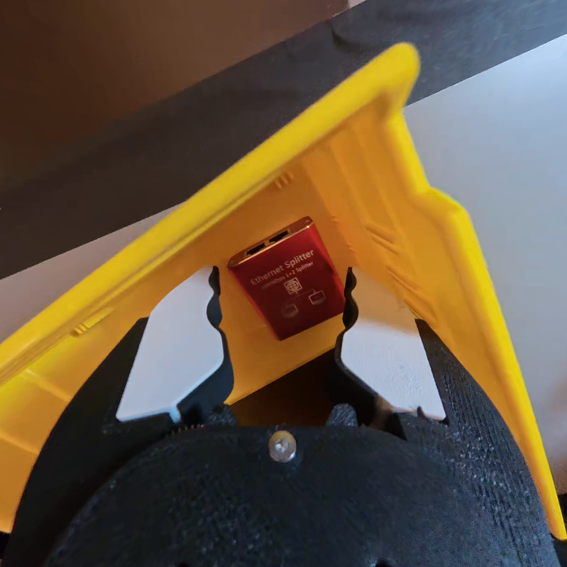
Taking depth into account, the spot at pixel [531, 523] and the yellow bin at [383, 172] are 8.0cm apart.
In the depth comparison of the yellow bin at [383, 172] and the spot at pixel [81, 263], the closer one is the yellow bin at [383, 172].
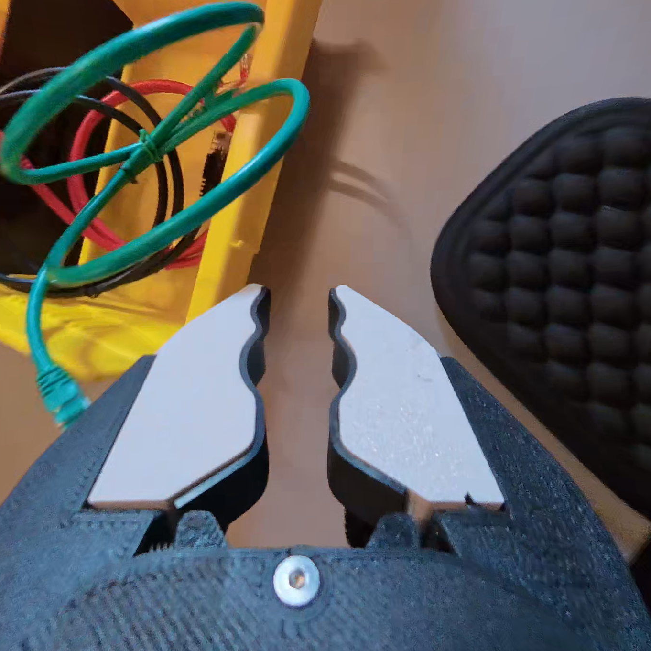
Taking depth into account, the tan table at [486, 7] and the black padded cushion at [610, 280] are 14.7cm apart.
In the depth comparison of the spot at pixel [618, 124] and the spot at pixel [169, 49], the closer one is the spot at pixel [618, 124].
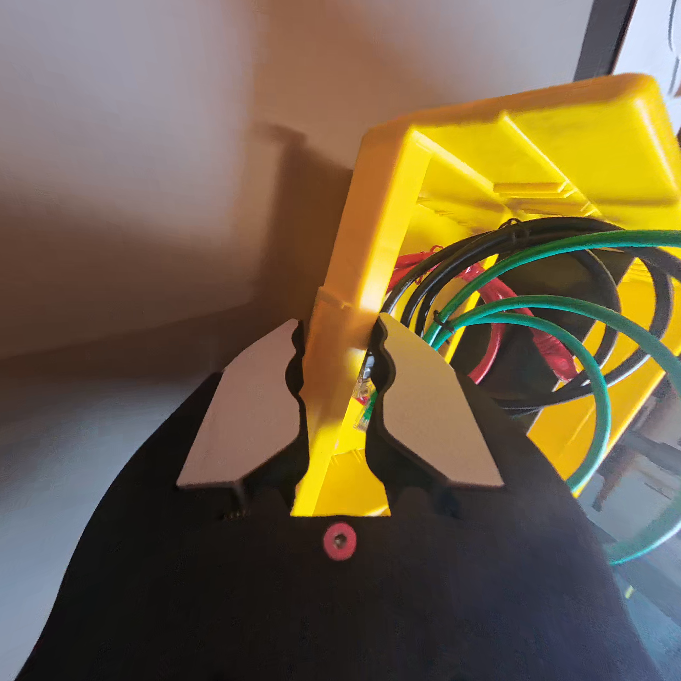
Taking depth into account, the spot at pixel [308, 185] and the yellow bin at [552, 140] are 9.1cm apart.
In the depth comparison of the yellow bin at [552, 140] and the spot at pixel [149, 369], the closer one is the yellow bin at [552, 140].
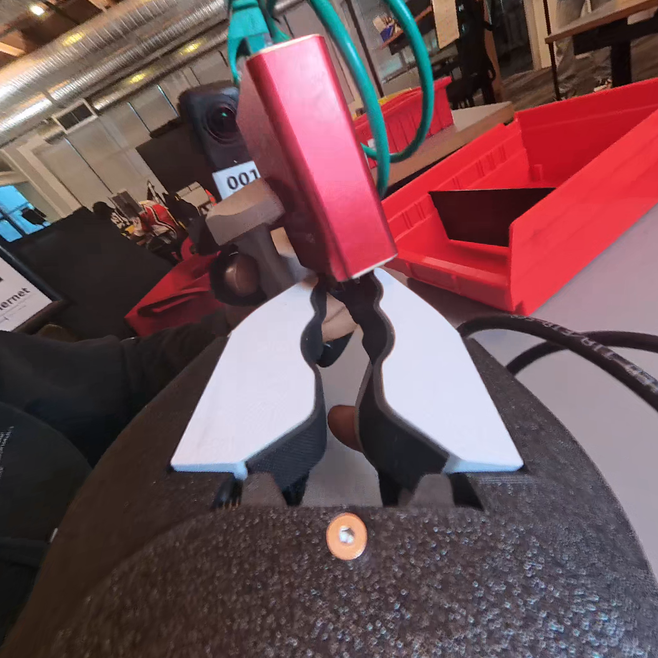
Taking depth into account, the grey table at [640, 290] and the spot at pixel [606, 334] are 17.7cm apart.
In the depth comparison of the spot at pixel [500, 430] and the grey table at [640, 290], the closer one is the spot at pixel [500, 430].
